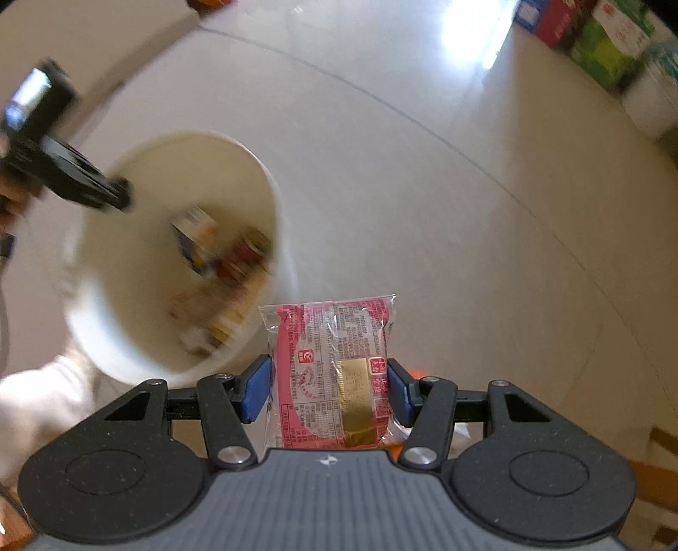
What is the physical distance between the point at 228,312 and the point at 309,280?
0.450ft

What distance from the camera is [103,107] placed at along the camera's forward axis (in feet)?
2.003

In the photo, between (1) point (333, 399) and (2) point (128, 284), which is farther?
(2) point (128, 284)

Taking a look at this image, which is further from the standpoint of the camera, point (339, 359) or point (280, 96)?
point (280, 96)

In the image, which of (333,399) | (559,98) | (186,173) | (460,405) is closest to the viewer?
(460,405)

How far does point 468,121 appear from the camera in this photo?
56.6 centimetres

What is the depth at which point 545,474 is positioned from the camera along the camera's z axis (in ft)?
0.135

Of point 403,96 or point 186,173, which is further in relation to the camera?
point 403,96

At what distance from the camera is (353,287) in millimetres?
497

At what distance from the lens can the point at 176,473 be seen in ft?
0.154

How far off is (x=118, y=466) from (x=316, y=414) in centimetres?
8.1

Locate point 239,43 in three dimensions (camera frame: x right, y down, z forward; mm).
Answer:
(-223, -652, 626)

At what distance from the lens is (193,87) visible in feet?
1.957

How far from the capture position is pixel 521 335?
474 mm

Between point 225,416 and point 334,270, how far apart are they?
437mm

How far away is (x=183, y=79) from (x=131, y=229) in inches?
20.39

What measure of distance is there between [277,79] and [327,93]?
0.415 ft

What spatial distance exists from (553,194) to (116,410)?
0.768 metres

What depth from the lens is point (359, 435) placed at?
0.370 feet

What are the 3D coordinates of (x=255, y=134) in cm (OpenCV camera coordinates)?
(-13.4, -30.1, 56.0)

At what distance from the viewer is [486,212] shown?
1.713 feet

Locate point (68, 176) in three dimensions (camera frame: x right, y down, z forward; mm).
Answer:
(-214, -93, 185)

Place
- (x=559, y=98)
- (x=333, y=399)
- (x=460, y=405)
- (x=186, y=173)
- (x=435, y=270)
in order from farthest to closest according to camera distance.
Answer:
1. (x=559, y=98)
2. (x=435, y=270)
3. (x=186, y=173)
4. (x=333, y=399)
5. (x=460, y=405)
